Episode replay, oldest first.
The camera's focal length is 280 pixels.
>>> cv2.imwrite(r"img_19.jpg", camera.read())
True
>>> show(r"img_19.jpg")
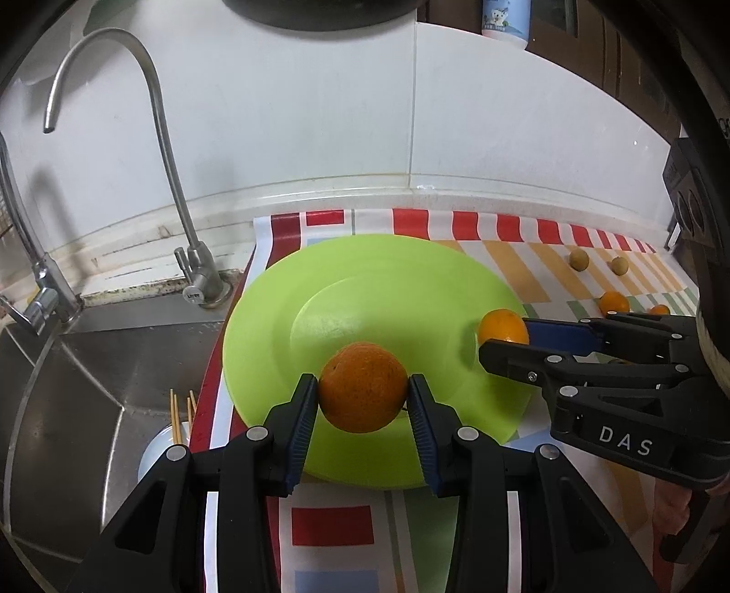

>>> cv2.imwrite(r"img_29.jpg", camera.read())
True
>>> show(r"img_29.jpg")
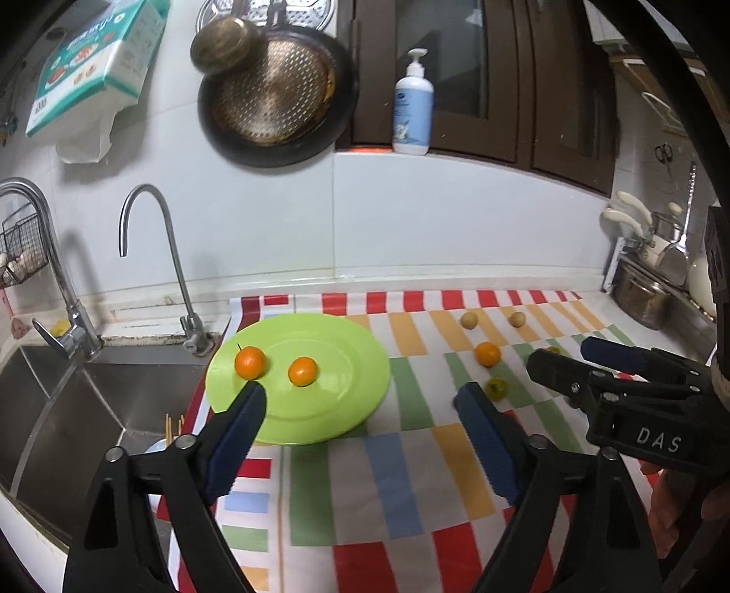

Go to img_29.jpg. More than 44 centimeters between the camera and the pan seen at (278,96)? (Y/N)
N

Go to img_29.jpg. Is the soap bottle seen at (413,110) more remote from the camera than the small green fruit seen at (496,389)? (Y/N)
Y

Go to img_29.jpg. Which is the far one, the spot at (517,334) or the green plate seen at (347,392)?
The spot at (517,334)

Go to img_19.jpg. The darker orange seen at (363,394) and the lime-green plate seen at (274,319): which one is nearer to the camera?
The darker orange

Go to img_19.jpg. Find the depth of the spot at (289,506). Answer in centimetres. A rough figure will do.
12 centimeters

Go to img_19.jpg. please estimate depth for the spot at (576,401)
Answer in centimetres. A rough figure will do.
7 centimeters

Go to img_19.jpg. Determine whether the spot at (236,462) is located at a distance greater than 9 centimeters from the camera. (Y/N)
N

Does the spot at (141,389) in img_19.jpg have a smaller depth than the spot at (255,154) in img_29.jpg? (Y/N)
Y

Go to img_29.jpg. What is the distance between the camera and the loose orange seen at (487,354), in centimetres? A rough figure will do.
33 centimeters

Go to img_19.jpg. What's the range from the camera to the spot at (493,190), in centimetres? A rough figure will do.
31 centimeters

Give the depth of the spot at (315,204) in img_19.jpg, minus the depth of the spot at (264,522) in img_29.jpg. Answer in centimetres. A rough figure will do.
12 centimeters

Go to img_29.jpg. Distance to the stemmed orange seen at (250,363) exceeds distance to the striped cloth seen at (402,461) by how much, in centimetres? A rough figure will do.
6 centimeters

